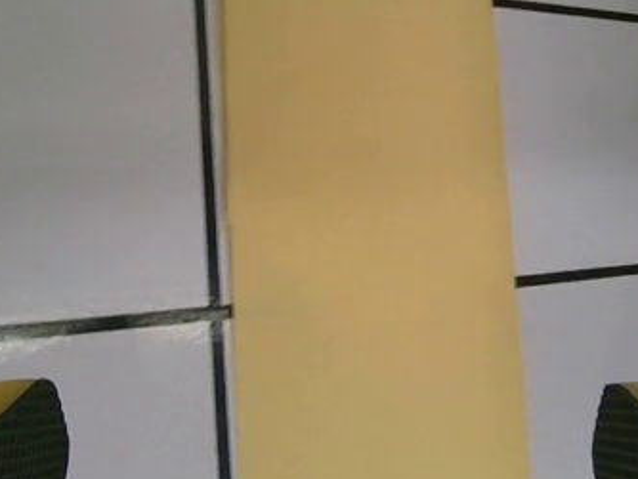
Determine the left-right offset of the yellow paper located at (381, 394) from the fingertips. In centimetres, please. Reply in plain English.
Answer: The left-right offset of the yellow paper located at (381, 394) with respect to the end effector is 1.6 cm right.
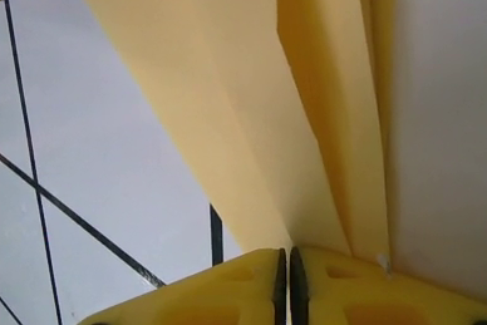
Determine the left-right offset of the yellow paper located at (323, 37) from the fingertips. In centimetres, please. Reply in plain English.
Answer: The left-right offset of the yellow paper located at (323, 37) with respect to the end effector is 0.4 cm right.
